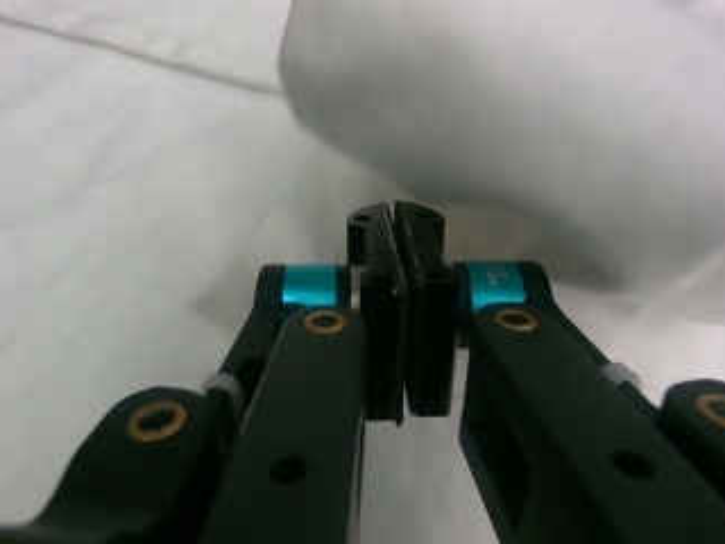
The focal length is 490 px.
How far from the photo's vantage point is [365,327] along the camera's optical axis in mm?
74

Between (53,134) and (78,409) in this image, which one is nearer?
(78,409)

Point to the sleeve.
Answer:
(574, 125)

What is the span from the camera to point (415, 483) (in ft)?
0.330

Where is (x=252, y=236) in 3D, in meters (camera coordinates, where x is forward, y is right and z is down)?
(0.123, -0.028, -0.009)

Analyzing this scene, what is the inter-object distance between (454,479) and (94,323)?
0.087 metres

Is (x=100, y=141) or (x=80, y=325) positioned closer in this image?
(x=80, y=325)

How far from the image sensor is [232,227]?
0.124 metres

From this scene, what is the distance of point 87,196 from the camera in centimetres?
12.6

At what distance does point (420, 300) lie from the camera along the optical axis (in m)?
0.079

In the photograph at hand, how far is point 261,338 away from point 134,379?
0.045 metres

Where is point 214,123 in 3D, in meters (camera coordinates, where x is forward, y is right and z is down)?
(0.138, -0.042, -0.042)

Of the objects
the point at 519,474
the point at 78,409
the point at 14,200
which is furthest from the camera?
the point at 14,200

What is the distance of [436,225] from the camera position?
9.6 centimetres

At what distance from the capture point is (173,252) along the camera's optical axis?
0.394 ft

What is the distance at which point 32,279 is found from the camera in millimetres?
115

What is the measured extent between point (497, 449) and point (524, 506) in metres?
0.011

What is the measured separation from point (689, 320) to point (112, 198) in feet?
0.481
